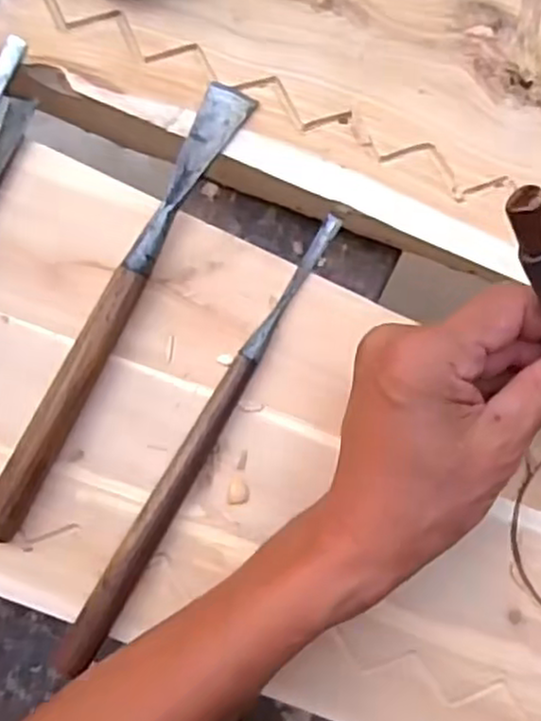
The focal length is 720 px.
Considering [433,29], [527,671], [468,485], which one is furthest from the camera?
[433,29]

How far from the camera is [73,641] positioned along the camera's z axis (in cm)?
34.8

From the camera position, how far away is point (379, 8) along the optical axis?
37.5 cm

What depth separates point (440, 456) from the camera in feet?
0.888

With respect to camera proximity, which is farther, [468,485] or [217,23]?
[217,23]

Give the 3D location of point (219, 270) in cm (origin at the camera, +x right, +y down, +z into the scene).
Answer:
(-2.5, -4.6, 37.9)

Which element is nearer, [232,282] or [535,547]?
[535,547]

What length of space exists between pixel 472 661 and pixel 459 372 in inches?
6.27

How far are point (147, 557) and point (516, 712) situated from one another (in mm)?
195

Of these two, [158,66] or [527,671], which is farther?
[158,66]

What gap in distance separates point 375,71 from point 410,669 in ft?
0.988

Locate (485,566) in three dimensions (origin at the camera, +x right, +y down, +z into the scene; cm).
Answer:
(10.6, 10.2, 34.3)

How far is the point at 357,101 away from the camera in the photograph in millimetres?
372

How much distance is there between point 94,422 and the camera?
1.235 ft

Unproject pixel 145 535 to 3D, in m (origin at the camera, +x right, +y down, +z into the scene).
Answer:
(-0.059, 0.084, 0.352)

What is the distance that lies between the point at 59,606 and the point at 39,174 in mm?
222

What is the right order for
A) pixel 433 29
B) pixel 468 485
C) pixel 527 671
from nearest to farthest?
pixel 468 485
pixel 527 671
pixel 433 29

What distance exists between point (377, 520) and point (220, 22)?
0.270m

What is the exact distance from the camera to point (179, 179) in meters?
0.375

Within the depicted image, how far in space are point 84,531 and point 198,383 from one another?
9.3 centimetres

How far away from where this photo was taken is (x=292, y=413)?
363 mm

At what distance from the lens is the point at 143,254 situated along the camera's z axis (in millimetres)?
367

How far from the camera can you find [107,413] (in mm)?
376
